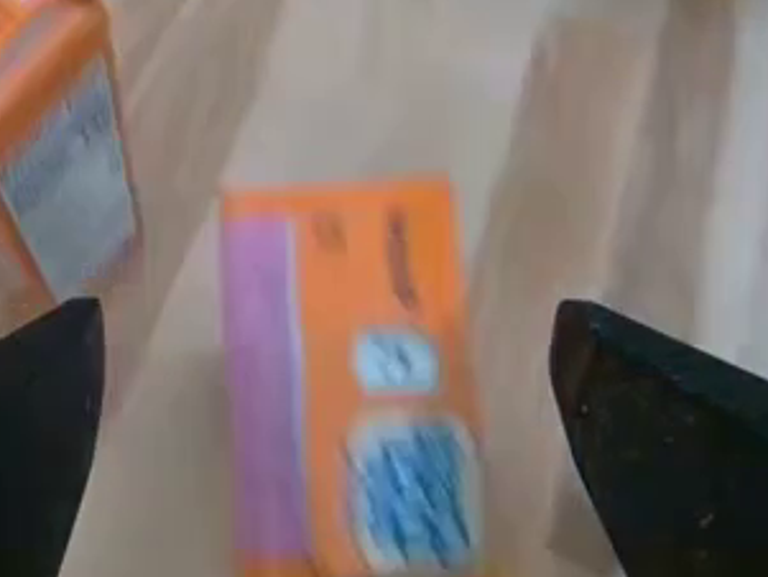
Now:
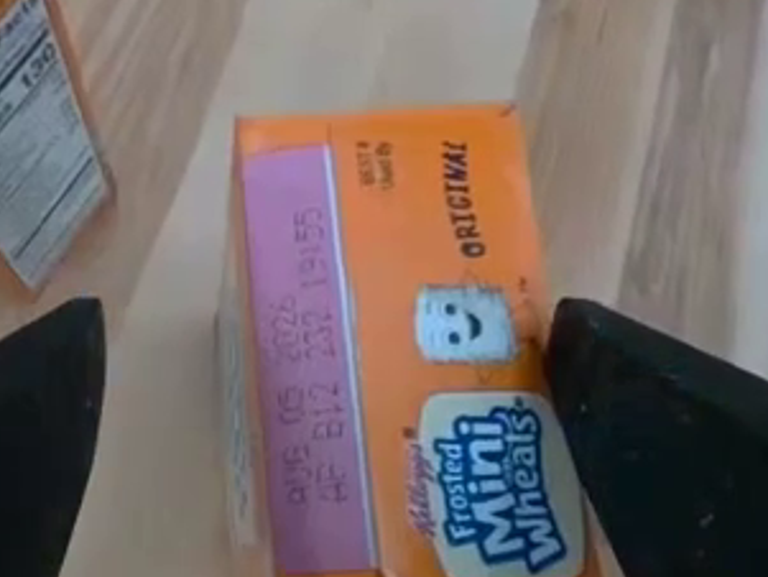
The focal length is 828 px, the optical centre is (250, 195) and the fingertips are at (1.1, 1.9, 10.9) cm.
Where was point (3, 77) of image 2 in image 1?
[70, 135]
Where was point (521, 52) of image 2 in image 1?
[509, 119]
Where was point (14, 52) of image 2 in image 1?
[80, 115]
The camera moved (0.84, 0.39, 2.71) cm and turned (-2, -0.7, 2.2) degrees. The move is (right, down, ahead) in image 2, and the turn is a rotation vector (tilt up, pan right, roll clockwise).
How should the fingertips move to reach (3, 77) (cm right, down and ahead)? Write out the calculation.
Same point in image 1: (70, 135)
Lens distortion: small
Without the rotation = (70, 135) rotated by (2, 0.7, -2.2) degrees = (77, 113)
Parallax in x = 77 − 3 = 74 px
Pixels from centre = 77 − 250 = -173 px
Depth = (focal length × move right − pixels from centre × move ahead) / parallax = (828 × 0.84 − (-173) × 2.71) / 74 = (695.52 − (-468.83)) / 74 = 1164.35 / 74 = 15.7 cm
Right of the camera = (x − centre x) × depth / focal length = (3 − 250) × 15.7 / 828 = -4.7 cm
Down from the camera = (y − centre y) × depth / focal length = (77 − 195) × 15.7 / 828 = -2.2 cm
From the fingertips = (right, down, depth) − fingertips = (-4.7, -2.2, 15.7) − (1.1, 1.9, 10.9) = (-5.8, -4.1, 4.8) cm
Between the fingers? no
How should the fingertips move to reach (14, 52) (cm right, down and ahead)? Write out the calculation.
Same point in image 1: (80, 115)
Lens distortion: small
Without the rotation = (80, 115) rotated by (2, 0.7, -2.2) degrees = (86, 92)
Parallax in x = 86 − 14 = 72 px
Pixels from centre = 86 − 250 = -164 px
Depth = (focal length × move right − pixels from centre × move ahead) / parallax = (828 × 0.84 − (-164) × 2.71) / 72 = (695.52 − (-444.44)) / 72 = 1139.96 / 72 = 15.8 cm
Right of the camera = (x − centre x) × depth / focal length = (14 − 250) × 15.8 / 828 = -4.5 cm
Down from the camera = (y − centre y) × depth / focal length = (52 − 195) × 15.8 / 828 = -2.7 cm
From the fingertips = (right, down, depth) − fingertips = (-4.5, -2.7, 15.8) − (1.1, 1.9, 10.9) = (-5.6, -4.6, 4.9) cm
Between the fingers? no
